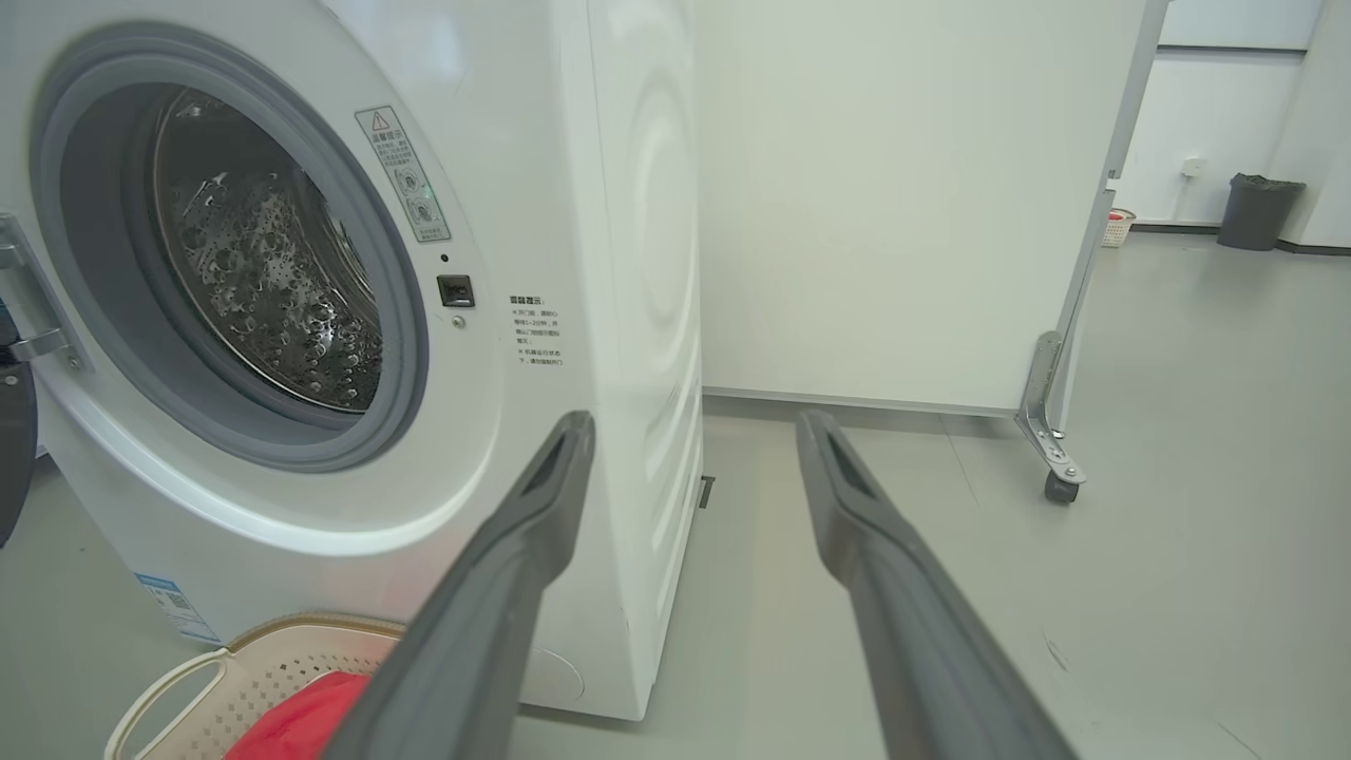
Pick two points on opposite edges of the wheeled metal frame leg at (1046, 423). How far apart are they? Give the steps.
True size ≈ 25.0 cm
Edges: (1035, 353), (1059, 502)
Size in the image = sqrt((1059 - 1035)^2 + (502 - 353)^2) = 151 px
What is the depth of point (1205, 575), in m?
0.646
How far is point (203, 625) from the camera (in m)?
0.569
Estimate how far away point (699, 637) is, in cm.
61.8
